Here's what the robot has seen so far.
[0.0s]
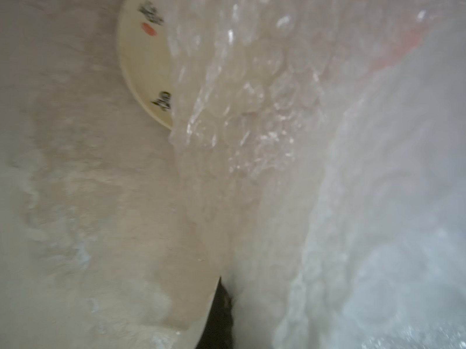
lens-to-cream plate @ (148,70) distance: 18.3 centimetres.
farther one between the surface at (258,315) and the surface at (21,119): The surface at (21,119).
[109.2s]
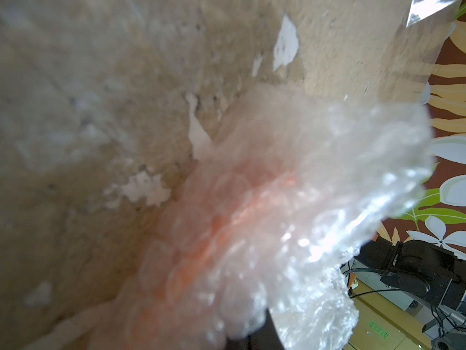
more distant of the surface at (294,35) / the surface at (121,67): The surface at (294,35).
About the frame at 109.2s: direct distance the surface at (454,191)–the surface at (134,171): 73.7 centimetres.
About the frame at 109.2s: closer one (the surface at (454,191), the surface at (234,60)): The surface at (234,60).
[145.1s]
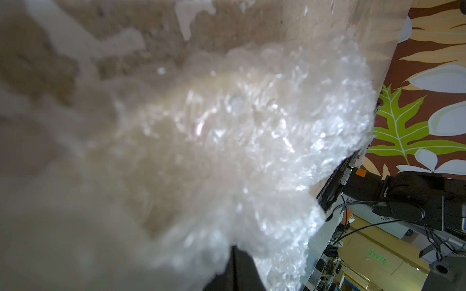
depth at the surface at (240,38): 6.8 centimetres.
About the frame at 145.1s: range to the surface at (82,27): 3.9 centimetres.
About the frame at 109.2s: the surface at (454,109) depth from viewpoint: 43.0 centimetres.
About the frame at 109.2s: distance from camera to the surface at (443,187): 48.5 centimetres.
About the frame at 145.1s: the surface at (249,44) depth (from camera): 7.1 centimetres.
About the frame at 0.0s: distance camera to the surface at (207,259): 19.7 centimetres.
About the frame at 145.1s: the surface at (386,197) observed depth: 30.0 centimetres.
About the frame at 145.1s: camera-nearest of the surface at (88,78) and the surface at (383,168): The surface at (88,78).
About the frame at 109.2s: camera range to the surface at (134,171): 4.9 centimetres.
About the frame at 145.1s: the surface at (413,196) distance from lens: 27.3 centimetres.
